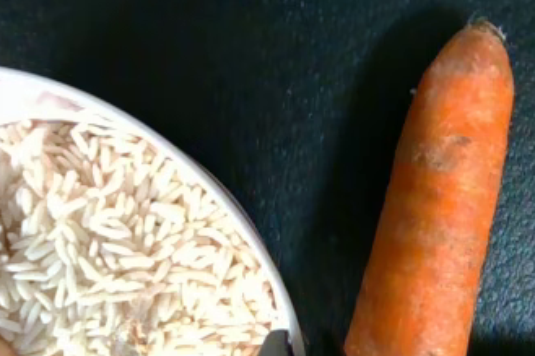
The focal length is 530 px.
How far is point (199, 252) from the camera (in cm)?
11.1
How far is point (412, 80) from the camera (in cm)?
12.2
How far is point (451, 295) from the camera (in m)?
0.104
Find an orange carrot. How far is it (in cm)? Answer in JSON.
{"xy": [417, 298], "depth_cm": 10.5}
